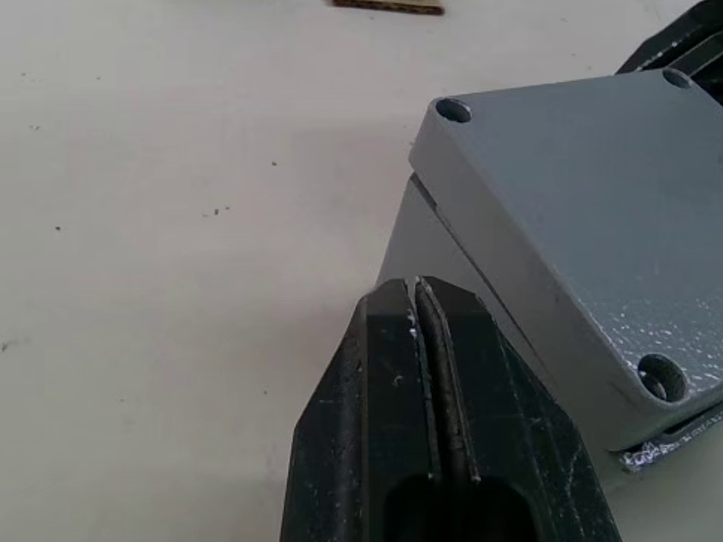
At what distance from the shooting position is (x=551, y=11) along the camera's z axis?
278 millimetres

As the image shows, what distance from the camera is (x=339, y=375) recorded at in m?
0.076

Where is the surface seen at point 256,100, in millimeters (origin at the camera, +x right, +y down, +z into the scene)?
(-35, -57, 193)

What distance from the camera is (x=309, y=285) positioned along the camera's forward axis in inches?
5.99

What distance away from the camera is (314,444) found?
6.6 centimetres

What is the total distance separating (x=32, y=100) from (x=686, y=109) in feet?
0.585

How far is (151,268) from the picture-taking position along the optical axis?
147 millimetres

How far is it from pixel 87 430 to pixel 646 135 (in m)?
0.131

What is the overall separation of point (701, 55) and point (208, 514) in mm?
165

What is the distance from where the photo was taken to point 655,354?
0.088m

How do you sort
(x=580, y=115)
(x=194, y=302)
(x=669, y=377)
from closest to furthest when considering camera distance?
1. (x=669, y=377)
2. (x=580, y=115)
3. (x=194, y=302)

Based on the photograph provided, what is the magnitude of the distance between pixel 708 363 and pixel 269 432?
85 mm

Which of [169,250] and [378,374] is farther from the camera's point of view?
[169,250]

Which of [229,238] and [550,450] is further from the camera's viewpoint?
[229,238]

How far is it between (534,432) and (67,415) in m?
0.099

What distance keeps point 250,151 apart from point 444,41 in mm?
110

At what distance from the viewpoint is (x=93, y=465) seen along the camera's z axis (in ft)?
0.387

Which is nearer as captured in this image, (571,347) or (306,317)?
(571,347)

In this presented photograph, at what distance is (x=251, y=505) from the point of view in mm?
119

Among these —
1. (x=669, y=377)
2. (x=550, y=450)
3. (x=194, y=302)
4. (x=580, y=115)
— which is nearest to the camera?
(x=550, y=450)

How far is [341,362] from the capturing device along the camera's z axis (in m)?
0.078

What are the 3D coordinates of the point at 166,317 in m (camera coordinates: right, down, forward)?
(-0.046, 0.011, 0.140)

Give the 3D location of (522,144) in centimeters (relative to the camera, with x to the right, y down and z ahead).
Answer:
(3.0, -2.4, 11.0)
